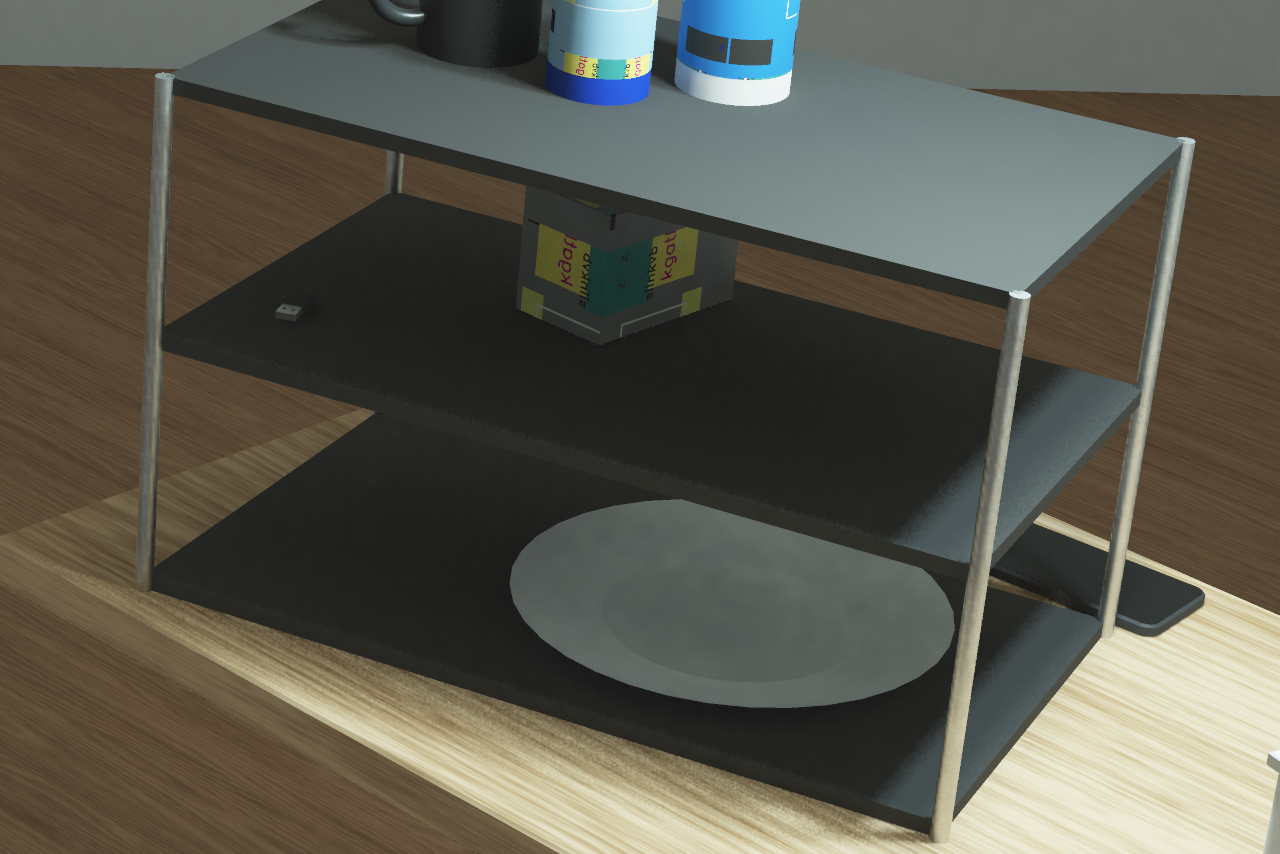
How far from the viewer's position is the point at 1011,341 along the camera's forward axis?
1.768 metres

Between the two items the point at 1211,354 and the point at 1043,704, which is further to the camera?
the point at 1211,354

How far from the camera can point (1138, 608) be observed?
84.25 inches

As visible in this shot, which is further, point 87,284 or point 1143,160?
point 87,284

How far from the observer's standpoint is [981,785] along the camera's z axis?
1.946 meters

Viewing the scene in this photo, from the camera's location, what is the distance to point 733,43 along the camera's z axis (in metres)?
1.963

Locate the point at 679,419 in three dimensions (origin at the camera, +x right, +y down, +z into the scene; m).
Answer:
(0.021, -0.004, 1.957)

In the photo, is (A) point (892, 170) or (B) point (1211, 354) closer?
(A) point (892, 170)

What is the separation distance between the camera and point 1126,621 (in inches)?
83.76

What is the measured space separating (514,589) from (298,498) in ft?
0.617

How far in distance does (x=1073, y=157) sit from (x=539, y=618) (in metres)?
0.392

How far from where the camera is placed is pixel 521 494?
220.0 centimetres

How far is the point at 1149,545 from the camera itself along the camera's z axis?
173.24 inches

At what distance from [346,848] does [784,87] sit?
68.95 inches

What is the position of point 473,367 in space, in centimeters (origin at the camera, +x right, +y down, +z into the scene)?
(-9.2, -3.3, 199.4)

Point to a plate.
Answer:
(728, 607)

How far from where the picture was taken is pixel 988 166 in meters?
1.926

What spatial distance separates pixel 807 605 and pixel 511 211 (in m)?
3.169
